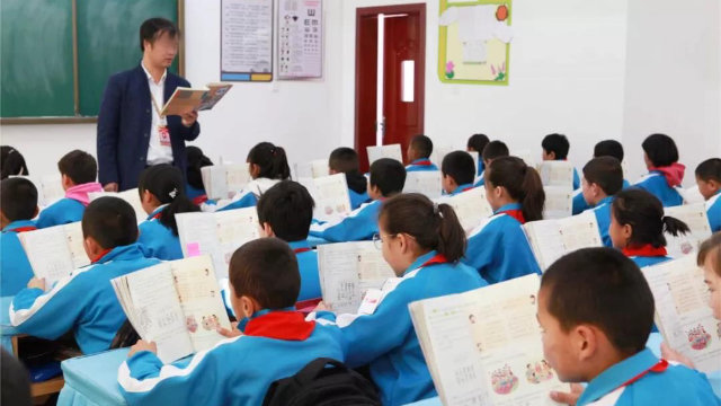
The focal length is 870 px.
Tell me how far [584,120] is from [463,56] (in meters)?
1.46

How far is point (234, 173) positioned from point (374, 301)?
3.00m

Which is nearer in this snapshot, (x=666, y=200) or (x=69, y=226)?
(x=69, y=226)

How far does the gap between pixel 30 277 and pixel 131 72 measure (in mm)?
1558

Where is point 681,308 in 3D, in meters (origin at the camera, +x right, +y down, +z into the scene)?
(0.82, 0.27, 2.23)

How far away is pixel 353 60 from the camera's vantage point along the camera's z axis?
30.2ft

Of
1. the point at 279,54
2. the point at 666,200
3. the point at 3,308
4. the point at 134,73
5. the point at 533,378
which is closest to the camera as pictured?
the point at 533,378

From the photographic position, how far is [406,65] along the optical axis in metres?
9.14

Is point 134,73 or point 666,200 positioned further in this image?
point 666,200

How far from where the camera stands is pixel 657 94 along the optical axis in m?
6.96

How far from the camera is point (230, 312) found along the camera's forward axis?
8.68 ft

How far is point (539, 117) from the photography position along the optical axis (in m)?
7.67

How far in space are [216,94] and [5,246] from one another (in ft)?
5.20

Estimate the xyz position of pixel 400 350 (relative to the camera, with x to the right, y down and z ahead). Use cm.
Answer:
(11, 39, 231)

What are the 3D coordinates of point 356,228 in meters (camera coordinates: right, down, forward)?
(-0.02, 0.13, 4.32)

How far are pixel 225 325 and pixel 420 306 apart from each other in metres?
0.80

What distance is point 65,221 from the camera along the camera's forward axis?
4.02 metres

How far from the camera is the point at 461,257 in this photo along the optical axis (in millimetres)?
2449

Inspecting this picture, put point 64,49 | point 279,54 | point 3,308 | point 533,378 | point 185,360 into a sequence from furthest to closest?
point 279,54, point 64,49, point 3,308, point 185,360, point 533,378

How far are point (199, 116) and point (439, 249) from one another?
5998 mm

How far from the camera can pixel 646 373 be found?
1.39 metres

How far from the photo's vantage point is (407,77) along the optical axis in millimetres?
9133

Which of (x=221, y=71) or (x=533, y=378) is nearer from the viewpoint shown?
(x=533, y=378)
